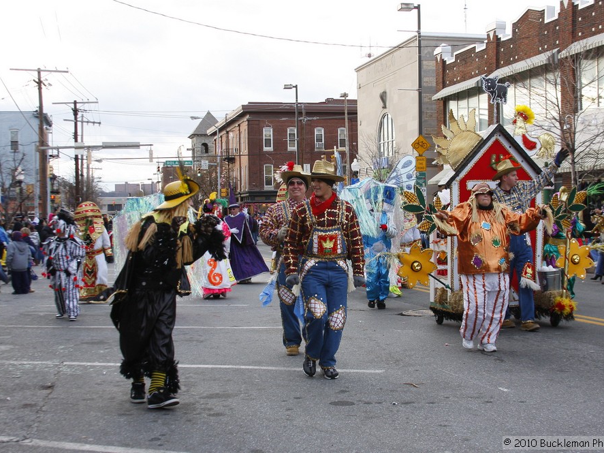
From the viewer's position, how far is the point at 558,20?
2577cm

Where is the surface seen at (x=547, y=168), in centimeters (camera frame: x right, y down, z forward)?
(316, -74, 913)

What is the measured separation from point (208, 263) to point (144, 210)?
168 centimetres

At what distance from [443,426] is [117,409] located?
2.57m

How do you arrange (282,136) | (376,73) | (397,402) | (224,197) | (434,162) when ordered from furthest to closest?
(282,136)
(224,197)
(376,73)
(434,162)
(397,402)

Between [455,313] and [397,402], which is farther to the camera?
[455,313]

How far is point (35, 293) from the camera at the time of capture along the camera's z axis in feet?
53.4

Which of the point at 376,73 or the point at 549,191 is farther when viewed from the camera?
the point at 376,73

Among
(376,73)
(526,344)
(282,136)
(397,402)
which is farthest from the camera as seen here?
(282,136)

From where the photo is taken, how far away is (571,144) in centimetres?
2062

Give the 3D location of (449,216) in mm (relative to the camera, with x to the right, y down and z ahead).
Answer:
(1600, -104, 7753)

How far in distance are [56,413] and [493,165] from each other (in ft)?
20.3

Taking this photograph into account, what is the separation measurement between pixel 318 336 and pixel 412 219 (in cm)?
624

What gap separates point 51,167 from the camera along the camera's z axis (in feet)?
202

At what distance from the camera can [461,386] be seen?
245 inches

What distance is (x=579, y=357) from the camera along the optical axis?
290 inches

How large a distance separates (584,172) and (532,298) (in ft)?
50.3

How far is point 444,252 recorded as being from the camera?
9.65 m

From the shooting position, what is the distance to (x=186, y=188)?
596 centimetres

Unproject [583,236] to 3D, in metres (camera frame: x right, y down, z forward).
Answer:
(4.33, 0.16, 10.94)

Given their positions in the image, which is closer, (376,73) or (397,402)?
(397,402)

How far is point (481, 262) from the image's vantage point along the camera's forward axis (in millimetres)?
7583

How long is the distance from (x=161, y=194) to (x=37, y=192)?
44587mm
